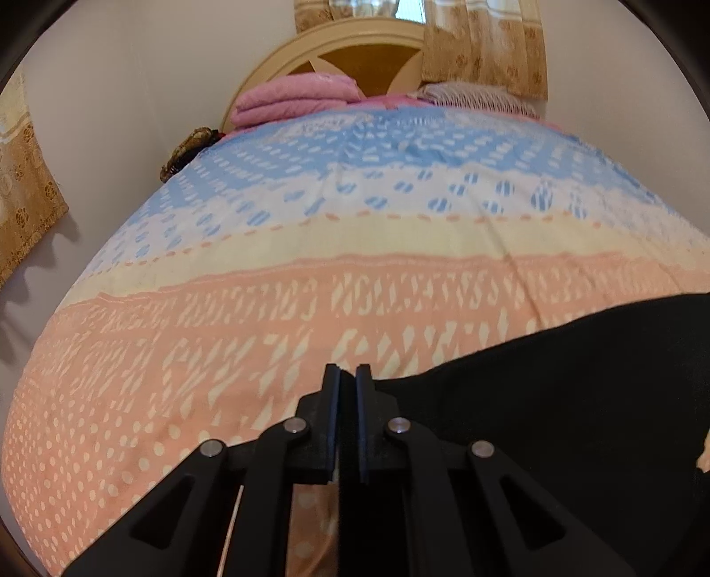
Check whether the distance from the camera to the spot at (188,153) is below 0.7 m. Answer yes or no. no
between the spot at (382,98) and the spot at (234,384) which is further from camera Looks like the spot at (382,98).
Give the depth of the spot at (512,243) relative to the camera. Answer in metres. The camera is 0.224 m from the spot at (512,243).
